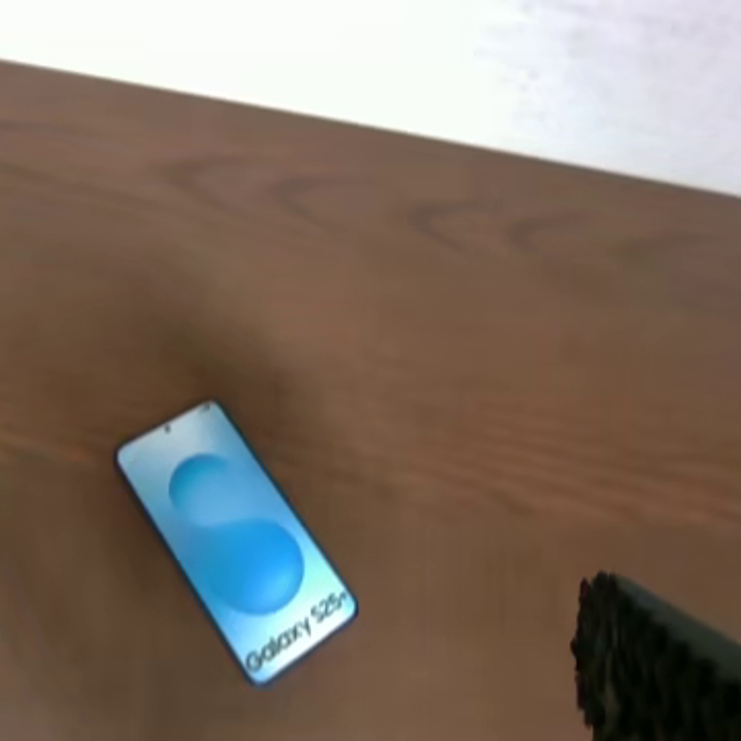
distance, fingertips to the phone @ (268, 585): 0.294 m
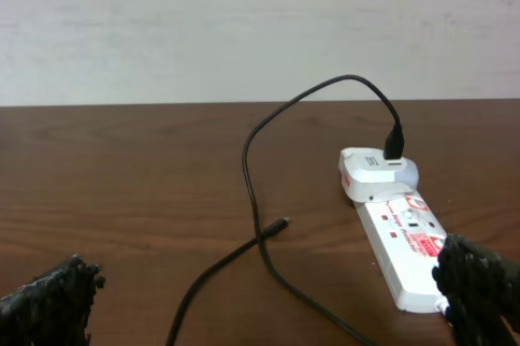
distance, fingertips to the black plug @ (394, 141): 0.282 m
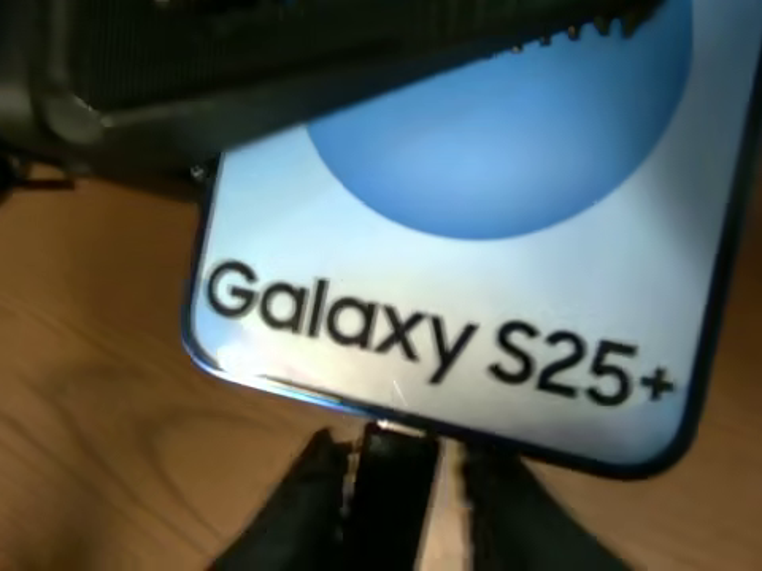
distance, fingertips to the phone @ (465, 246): 0.049 m
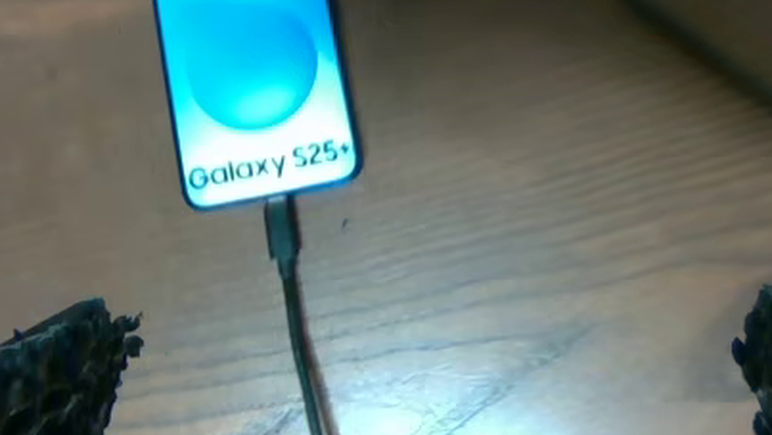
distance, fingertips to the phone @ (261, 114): 0.175 m
